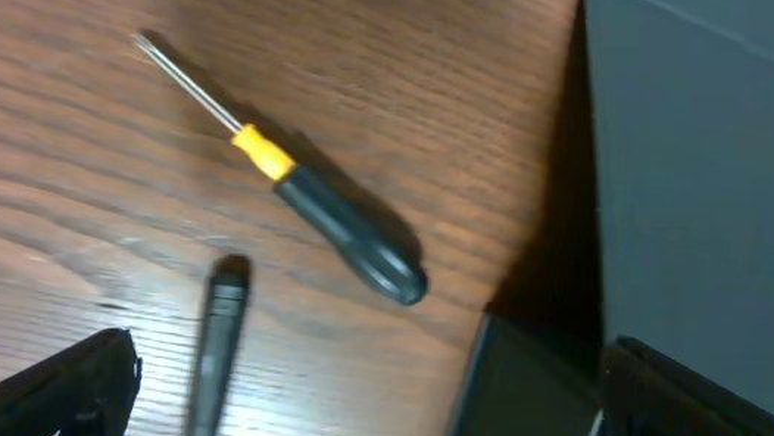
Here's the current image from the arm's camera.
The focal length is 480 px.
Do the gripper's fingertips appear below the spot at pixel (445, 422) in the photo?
no
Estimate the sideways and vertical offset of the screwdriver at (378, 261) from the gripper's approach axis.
0.1 inches to the right / 1.4 inches down
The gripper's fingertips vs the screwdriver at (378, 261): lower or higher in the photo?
lower
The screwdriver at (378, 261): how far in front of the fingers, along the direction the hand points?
3.5 inches
